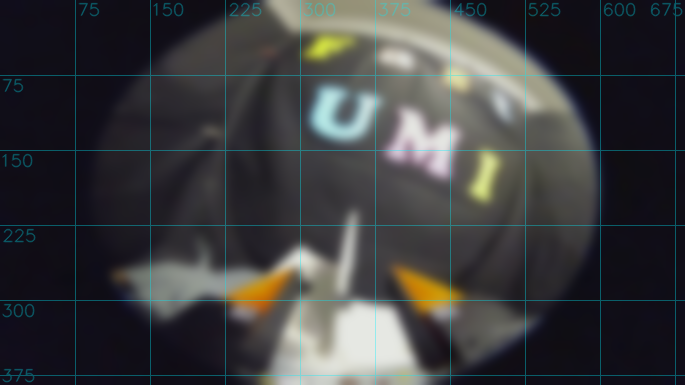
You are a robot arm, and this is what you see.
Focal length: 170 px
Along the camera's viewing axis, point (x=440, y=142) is 74.9 centimetres out.
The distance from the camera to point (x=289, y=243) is 93.9 centimetres.
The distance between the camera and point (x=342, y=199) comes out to 85.4 centimetres.
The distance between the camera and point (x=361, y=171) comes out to 82.1 centimetres.
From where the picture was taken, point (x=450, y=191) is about 78.0 centimetres away.
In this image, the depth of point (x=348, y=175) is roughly 83.1 centimetres.
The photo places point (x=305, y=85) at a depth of 76.2 centimetres.
